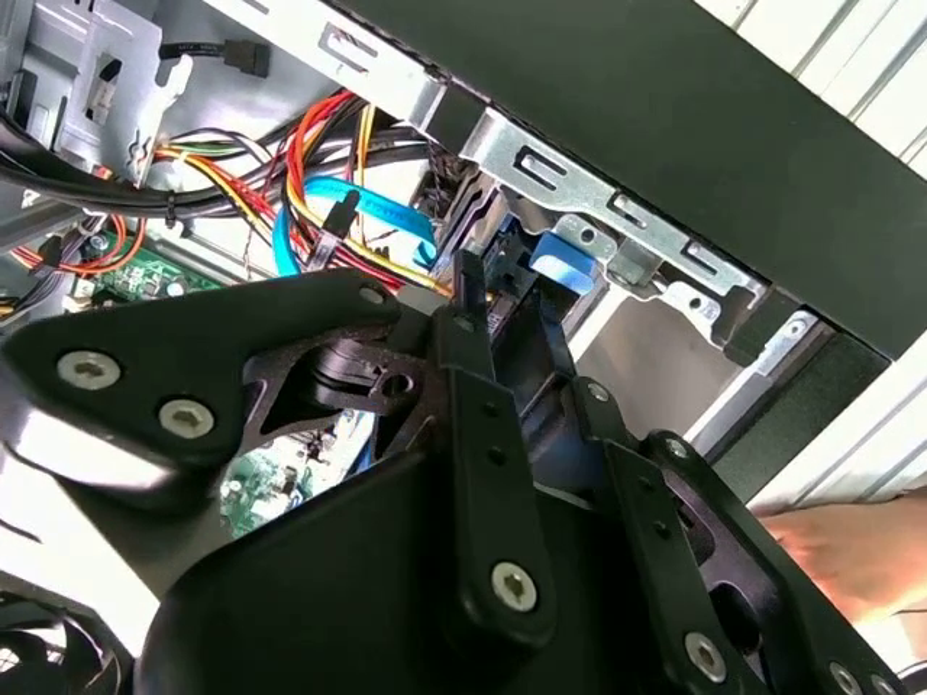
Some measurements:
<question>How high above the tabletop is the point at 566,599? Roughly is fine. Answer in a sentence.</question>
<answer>The point at 566,599 is 24 cm above the tabletop.</answer>
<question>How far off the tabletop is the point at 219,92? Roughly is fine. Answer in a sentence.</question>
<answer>Measured up from the tabletop, the point at 219,92 is at 0 cm.</answer>
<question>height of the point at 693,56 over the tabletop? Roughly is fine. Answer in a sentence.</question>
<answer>Measured up from the tabletop, the point at 693,56 is at 17 cm.</answer>
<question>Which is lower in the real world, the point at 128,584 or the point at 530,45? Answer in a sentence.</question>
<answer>The one that's lower is the point at 530,45.</answer>
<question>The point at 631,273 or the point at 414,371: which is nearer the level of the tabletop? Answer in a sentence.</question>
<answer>Of the point at 631,273 and the point at 414,371, the point at 631,273 is lower.</answer>
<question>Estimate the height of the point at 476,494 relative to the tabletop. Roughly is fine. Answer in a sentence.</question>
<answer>The point at 476,494 is 24 cm above the tabletop.</answer>
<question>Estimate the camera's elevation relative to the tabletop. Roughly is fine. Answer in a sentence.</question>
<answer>The lens's height over the tabletop is 30 cm.</answer>
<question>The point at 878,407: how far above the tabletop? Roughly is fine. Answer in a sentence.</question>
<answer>Measured up from the tabletop, the point at 878,407 is at 0 cm.</answer>
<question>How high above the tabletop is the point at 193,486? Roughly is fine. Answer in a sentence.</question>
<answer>Measured up from the tabletop, the point at 193,486 is at 24 cm.</answer>
